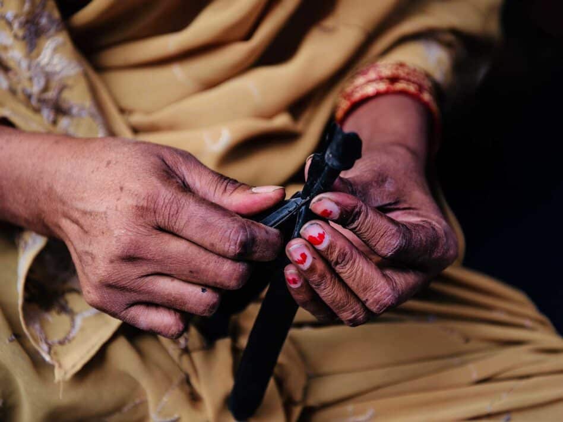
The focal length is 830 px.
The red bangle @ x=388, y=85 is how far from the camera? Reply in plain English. The camera is 58 centimeters from the red bangle @ x=388, y=85.
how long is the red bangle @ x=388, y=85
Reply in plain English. Maybe 6 centimeters.
